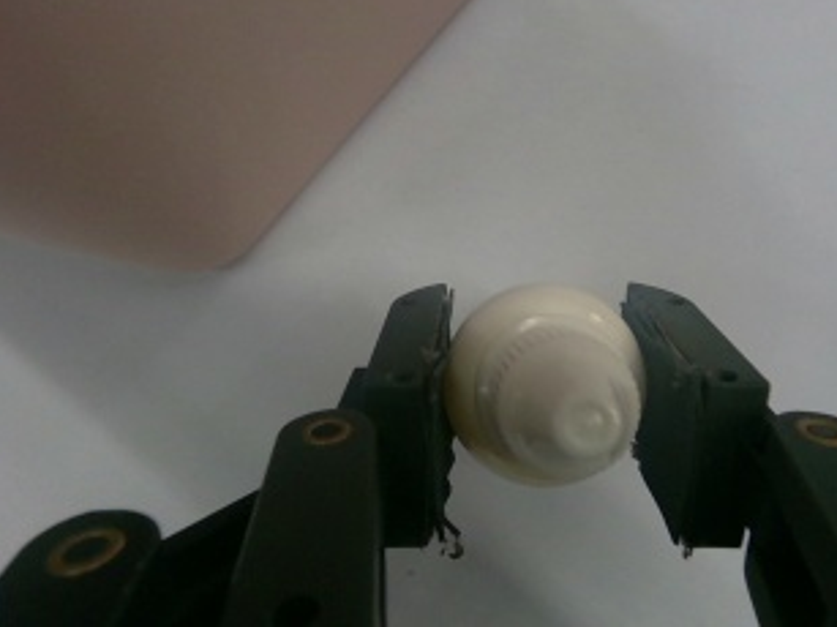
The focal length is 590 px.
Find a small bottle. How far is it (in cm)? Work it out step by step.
Position in the image: (546, 369)
Edge pixels: (543, 284), (543, 483)
Size in the image = 483 - 284 = 199 px
Physical size ~ 2.8 cm
Depth = focal length * physical size / size in the image = 590 * 2.8 / 199 = 8.3 cm
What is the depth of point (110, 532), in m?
0.06
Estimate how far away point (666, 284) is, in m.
0.16
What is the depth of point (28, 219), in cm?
9.5
